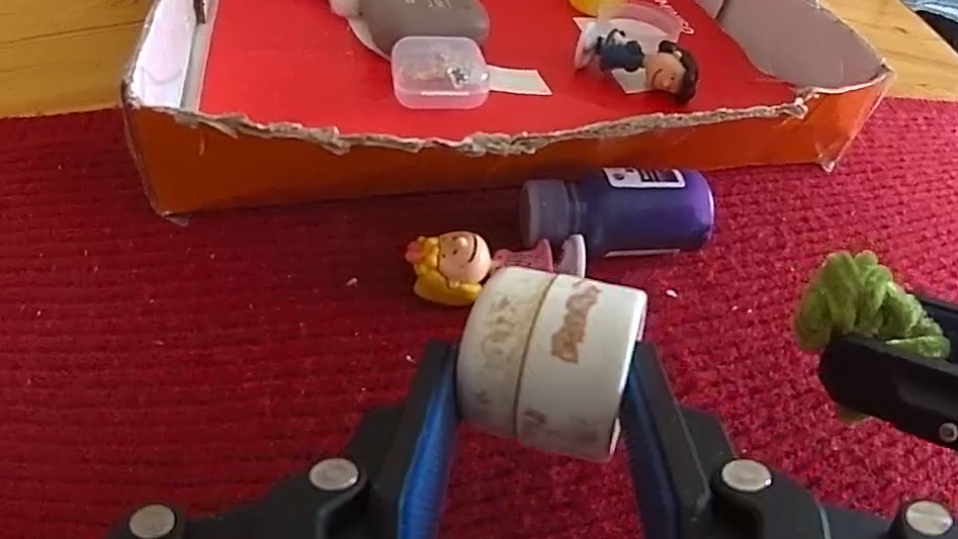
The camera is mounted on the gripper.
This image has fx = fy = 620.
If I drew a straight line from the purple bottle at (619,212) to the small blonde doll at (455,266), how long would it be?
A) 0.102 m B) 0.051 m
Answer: B
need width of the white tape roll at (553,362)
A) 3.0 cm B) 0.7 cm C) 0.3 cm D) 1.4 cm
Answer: A
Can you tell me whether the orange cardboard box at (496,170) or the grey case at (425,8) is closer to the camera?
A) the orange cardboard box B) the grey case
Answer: A
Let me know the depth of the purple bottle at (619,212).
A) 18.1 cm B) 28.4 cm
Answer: A
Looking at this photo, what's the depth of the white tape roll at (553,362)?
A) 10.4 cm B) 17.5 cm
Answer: A
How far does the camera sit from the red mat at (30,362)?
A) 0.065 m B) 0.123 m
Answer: B
